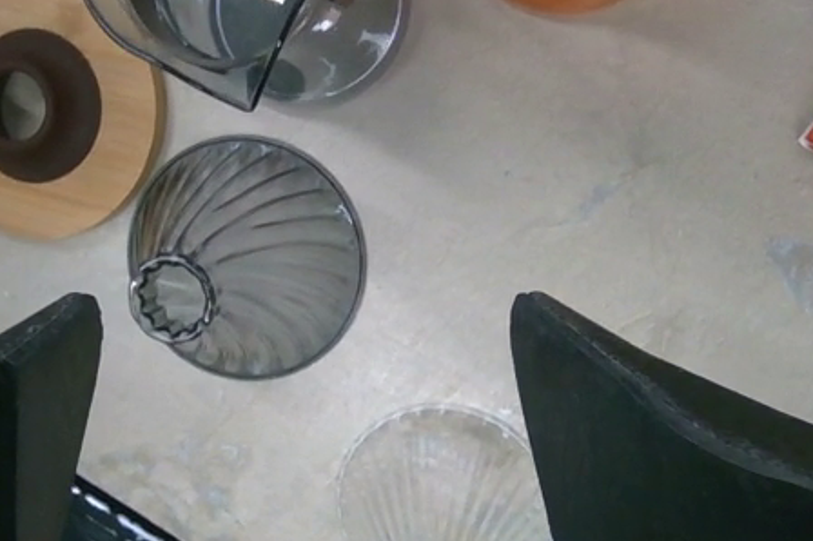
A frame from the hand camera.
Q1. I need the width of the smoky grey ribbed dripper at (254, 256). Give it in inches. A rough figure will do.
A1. The true width of the smoky grey ribbed dripper at (254, 256) is 4 inches.

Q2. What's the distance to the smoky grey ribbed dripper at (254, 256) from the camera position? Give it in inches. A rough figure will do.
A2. The distance between the camera and the smoky grey ribbed dripper at (254, 256) comes out to 14 inches.

